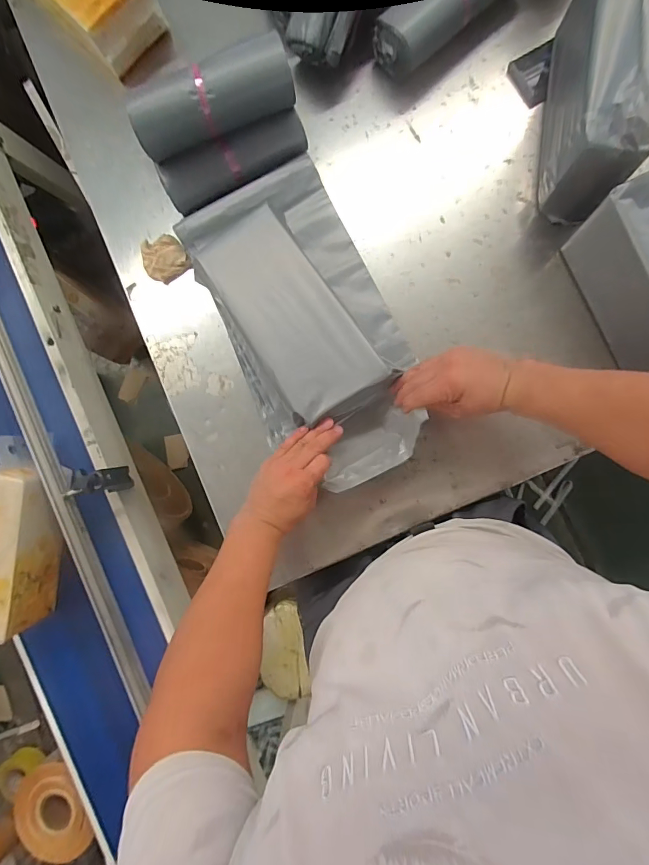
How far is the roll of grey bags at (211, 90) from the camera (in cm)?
59.6
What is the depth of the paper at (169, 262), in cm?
70.4
